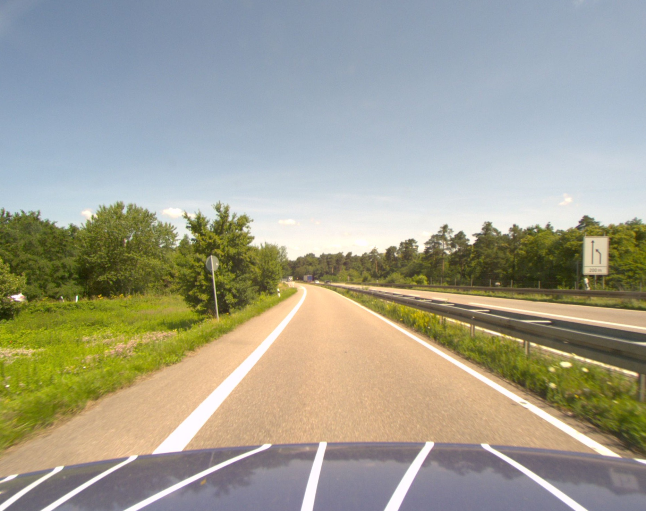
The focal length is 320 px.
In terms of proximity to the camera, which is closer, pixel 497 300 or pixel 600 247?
pixel 600 247

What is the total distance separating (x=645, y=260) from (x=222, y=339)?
8029cm

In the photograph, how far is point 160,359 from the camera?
251 inches

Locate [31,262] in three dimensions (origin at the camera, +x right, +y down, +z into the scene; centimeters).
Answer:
(-3633, 93, 3946)

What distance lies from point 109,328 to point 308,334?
18585 mm

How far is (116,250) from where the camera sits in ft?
151

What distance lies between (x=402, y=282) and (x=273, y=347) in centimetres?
4421

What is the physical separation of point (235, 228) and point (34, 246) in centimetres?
3860

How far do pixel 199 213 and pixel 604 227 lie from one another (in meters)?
79.4

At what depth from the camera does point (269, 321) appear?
13439mm

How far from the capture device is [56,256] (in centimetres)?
4380

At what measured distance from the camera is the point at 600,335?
27.2 feet

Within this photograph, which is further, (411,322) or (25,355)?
(25,355)

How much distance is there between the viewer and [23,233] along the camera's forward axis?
135 ft

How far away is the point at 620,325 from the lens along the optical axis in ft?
32.0

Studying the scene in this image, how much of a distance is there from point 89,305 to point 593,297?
40.5 metres

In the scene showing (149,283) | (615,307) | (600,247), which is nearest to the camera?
(615,307)

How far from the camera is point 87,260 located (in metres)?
46.2

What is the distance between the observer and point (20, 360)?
11912mm

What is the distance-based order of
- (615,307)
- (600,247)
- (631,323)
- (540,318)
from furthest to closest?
(600,247) > (615,307) > (540,318) > (631,323)

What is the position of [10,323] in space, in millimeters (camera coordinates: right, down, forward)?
(-24384, 5312, 24276)

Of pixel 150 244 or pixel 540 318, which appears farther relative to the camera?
pixel 150 244

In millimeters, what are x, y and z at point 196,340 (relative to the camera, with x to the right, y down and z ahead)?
(-3500, 2351, 8545)
